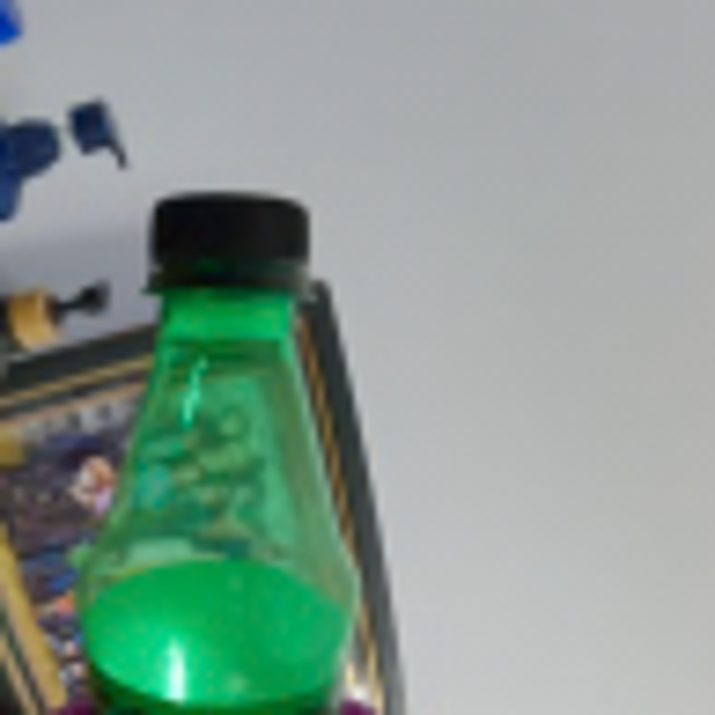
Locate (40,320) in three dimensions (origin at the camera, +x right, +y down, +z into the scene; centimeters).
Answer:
(-19.2, -2.7, 36.3)

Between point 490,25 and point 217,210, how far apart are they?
0.547 metres

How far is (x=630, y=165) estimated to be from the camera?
575mm

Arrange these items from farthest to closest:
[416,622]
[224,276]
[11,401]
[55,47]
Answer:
[416,622] > [55,47] > [11,401] > [224,276]

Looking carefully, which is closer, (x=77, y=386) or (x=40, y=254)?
(x=77, y=386)

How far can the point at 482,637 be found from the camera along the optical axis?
59.9cm

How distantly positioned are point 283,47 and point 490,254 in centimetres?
25.0

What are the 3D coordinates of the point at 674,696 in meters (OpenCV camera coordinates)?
(0.432, 0.397, 0.661)

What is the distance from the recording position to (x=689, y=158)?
586 mm

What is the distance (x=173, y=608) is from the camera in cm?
9.1

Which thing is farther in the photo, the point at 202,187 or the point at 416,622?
the point at 416,622

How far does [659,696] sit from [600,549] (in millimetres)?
258

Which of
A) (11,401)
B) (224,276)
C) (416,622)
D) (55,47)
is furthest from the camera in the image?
(416,622)

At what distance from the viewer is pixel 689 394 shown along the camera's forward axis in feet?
2.000

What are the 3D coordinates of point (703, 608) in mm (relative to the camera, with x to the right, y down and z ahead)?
(437, 273, 650)

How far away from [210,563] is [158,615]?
0.012 meters

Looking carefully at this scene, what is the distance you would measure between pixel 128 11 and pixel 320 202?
0.801 ft

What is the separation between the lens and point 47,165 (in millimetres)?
346

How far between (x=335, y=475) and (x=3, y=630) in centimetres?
29.9

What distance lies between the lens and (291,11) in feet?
1.671

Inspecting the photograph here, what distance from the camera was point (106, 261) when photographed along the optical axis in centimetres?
50.5

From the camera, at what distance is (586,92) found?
22.05 inches

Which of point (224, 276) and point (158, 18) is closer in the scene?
point (224, 276)
